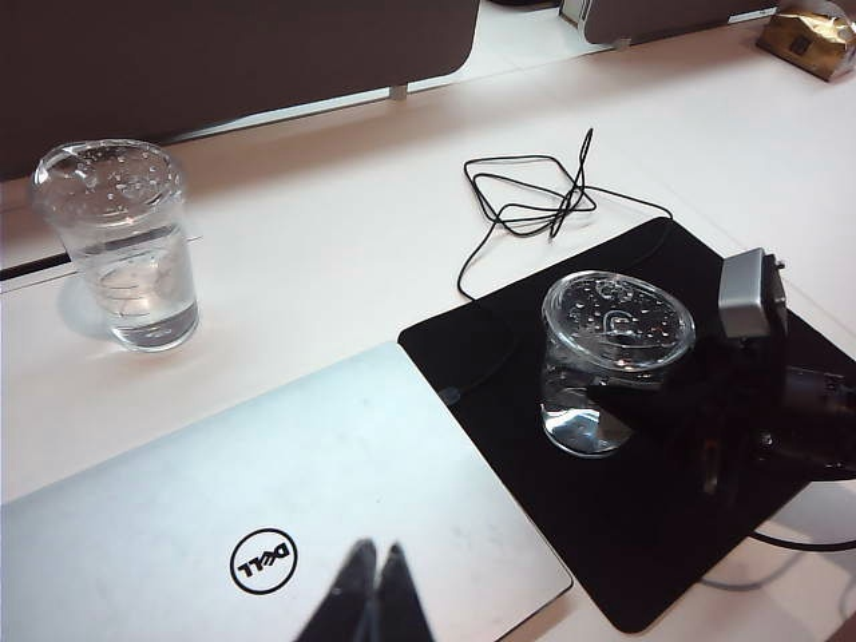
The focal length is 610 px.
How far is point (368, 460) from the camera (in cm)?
43.3
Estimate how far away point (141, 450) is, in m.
0.418
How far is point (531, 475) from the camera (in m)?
0.455
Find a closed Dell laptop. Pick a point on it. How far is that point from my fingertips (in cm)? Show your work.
Where the fingertips would meet: at (380, 566), depth ≈ 9.5 cm
Closed Dell laptop: at (254, 535), depth ≈ 39.0 cm
Ahead = object depth - fingertip depth = 39.0 - 9.5 = 29.5 cm
Right of the fingertips ≈ -10.9 cm
Down from the fingertips ≈ 9.9 cm
Total distance = √(ahead² + right² + down²) = √(29.5² + (-10.9)² + 9.9²) = 33.0 cm
